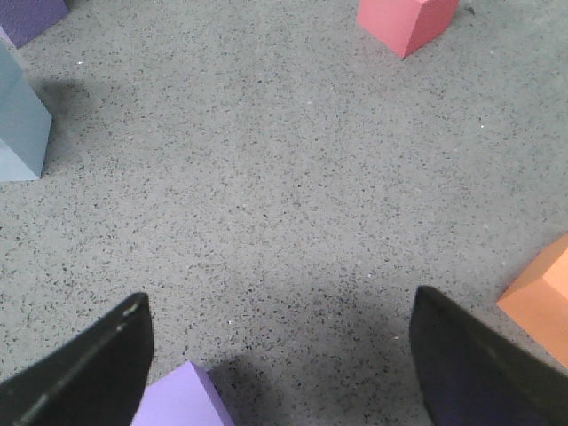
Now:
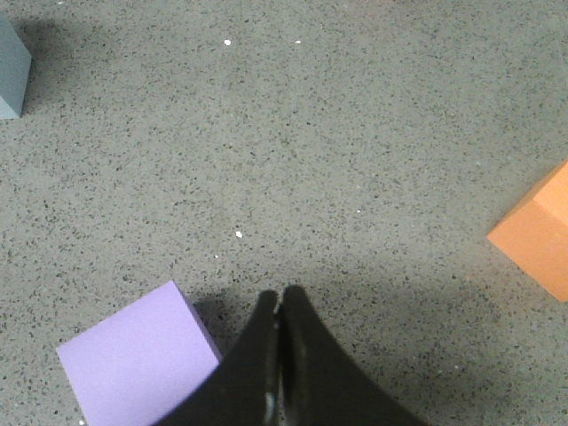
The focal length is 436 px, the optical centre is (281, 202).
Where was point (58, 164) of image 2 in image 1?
[76, 227]
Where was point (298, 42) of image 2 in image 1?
[309, 102]
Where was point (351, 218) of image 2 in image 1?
[362, 283]
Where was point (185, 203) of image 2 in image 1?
[199, 266]
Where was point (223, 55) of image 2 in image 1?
[237, 116]
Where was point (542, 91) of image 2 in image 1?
[549, 153]
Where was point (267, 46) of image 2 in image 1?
[279, 107]
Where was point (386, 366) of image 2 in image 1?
out of view
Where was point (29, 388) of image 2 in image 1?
out of view
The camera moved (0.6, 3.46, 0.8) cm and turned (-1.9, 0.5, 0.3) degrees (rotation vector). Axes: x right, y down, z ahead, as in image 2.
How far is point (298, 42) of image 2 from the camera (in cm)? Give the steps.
In image 1: (309, 102)
Lens distortion: small
With the camera's turn undone = (309, 102) rotated by (1.9, -0.5, -0.3) degrees = (305, 87)
Parallax in y = 87 − 42 = 45 px
Pixels from centre = 87 − 202 = -115 px
Depth = (focal length × move down − pixels from centre × move ahead) ÷ parallax = (436 × 3.46 − (-115) × 0.8) ÷ 45 = (1508.56 − (-92)) ÷ 45 = 1600.56 ÷ 45 = 35.6 cm
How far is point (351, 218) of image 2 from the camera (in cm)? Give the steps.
In image 1: (362, 283)
Lens distortion: small
With the camera's turn undone = (362, 283) rotated by (1.9, -0.5, -0.3) degrees = (358, 268)
Parallax in y = 268 − 218 = 50 px
Pixels from centre = 268 − 202 = 66 px
Depth = (focal length × move down − pixels from centre × move ahead) ÷ parallax = (436 × 3.46 − 66 × 0.8) ÷ 50 = (1508.56 − 52.8) ÷ 50 = 1455.76 ÷ 50 = 29.1 cm
